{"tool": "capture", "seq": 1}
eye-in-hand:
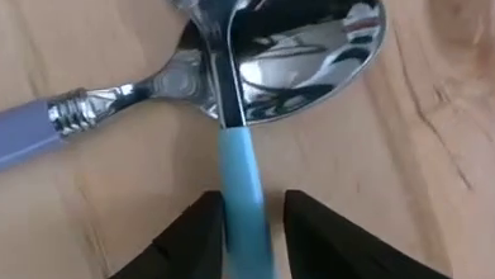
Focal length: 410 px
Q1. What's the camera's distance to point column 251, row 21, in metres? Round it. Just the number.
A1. 0.10

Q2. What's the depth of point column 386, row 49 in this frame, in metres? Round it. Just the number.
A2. 0.11

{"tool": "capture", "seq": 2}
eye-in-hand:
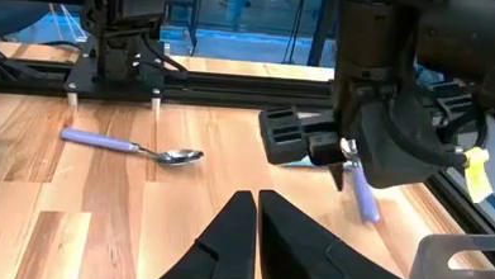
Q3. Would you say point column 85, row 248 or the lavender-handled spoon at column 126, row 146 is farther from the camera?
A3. lavender-handled spoon at column 126, row 146

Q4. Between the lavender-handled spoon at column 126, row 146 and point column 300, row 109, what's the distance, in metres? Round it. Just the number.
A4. 0.27

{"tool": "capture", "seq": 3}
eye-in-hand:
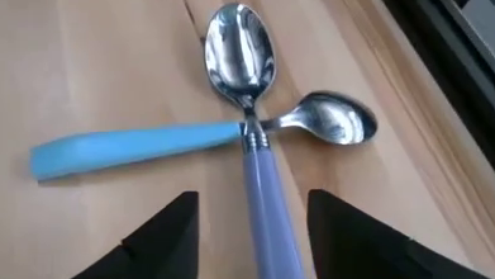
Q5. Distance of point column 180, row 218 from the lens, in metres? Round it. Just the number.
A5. 0.08

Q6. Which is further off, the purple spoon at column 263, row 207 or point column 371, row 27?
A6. point column 371, row 27

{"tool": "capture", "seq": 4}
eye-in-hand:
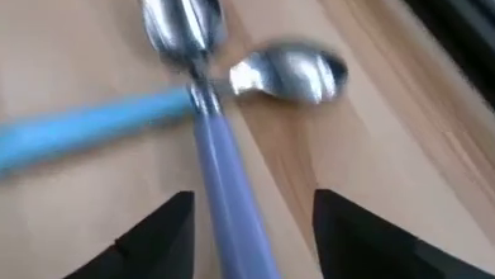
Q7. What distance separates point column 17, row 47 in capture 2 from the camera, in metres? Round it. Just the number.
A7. 0.64

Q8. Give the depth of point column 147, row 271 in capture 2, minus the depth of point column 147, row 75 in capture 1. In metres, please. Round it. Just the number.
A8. 0.21

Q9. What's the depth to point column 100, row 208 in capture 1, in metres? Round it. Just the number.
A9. 0.11

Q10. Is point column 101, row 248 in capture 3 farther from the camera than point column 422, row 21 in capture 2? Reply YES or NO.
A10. NO

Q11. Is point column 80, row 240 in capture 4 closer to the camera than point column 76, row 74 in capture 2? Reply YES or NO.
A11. YES

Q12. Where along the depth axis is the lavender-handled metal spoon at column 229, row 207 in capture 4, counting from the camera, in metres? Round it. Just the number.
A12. 0.13

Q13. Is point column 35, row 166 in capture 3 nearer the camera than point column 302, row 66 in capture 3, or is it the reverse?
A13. point column 35, row 166 in capture 3

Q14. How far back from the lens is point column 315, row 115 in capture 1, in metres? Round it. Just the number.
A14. 0.11

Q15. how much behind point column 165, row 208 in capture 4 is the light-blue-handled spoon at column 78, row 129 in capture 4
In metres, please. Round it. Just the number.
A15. 0.05

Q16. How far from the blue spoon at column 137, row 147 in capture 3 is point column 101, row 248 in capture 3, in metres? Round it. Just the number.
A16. 0.04

